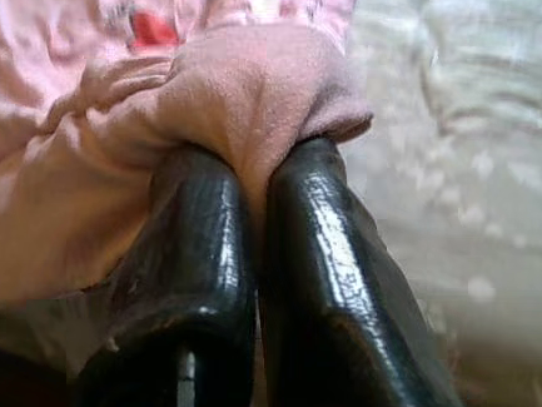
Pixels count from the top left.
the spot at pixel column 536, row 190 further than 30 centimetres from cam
yes
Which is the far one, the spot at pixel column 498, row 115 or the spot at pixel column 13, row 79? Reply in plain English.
Given the spot at pixel column 498, row 115 and the spot at pixel column 13, row 79, the farther one from the lens is the spot at pixel column 498, row 115.
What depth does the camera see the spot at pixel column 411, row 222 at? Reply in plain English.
The distance between the camera and the spot at pixel column 411, row 222 comes out to 45.2 centimetres.
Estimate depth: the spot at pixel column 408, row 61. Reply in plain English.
The depth of the spot at pixel column 408, row 61 is 59.5 centimetres.
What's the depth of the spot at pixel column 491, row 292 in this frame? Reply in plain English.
The z-distance from the camera to the spot at pixel column 491, row 292 is 42.1 centimetres.
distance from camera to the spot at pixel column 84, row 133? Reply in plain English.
The spot at pixel column 84, row 133 lies at roughly 10.7 centimetres from the camera.
